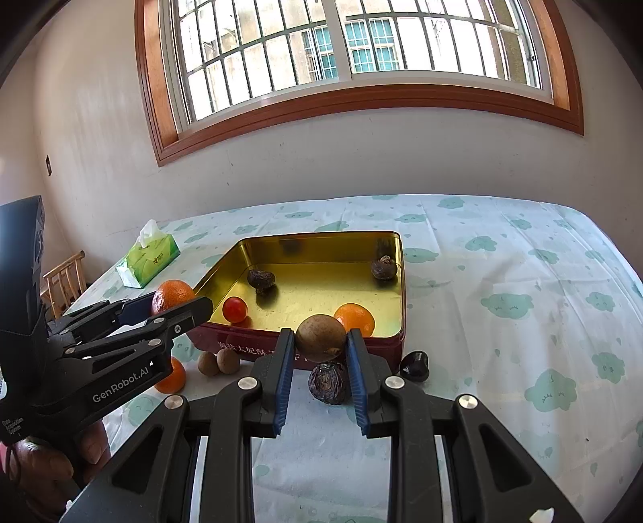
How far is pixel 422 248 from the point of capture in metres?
0.354

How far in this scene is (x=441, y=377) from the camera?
0.182 meters

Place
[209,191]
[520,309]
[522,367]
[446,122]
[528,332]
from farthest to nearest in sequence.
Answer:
1. [209,191]
2. [446,122]
3. [520,309]
4. [528,332]
5. [522,367]

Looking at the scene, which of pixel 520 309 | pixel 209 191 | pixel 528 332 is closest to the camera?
pixel 528 332

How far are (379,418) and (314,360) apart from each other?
0.054 m

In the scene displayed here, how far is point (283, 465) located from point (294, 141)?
0.736 meters

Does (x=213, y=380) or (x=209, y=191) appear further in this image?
(x=209, y=191)

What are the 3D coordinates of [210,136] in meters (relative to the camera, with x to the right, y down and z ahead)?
(-0.370, -0.464, 0.683)

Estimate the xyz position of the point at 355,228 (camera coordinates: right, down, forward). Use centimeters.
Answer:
(6.5, -8.2, 44.7)

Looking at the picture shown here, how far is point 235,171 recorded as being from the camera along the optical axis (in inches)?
29.49

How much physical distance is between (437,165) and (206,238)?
2.083 feet

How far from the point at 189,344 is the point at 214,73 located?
1.091 metres

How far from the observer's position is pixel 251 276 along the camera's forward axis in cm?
31.5

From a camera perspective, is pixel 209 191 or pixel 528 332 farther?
pixel 209 191

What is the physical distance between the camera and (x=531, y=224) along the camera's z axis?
14.12 inches

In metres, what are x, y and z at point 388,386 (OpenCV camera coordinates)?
(0.023, 0.038, 0.076)

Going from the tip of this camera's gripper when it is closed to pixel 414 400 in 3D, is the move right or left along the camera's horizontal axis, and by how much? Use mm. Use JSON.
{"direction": "right", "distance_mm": 29}

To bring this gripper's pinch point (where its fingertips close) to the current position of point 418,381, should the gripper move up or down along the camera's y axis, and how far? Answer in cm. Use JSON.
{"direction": "down", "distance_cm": 5.6}

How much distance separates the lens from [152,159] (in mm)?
792

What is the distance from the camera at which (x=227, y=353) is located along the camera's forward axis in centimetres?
22.0

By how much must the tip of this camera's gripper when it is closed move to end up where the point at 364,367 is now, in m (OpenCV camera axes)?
(0.015, -0.001, -0.042)

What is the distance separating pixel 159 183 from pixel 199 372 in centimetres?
97.6

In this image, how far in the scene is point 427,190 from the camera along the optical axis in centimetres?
62.9

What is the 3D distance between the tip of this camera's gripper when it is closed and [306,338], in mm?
18

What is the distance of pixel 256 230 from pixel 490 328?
1.546 ft

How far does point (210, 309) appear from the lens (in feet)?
0.548
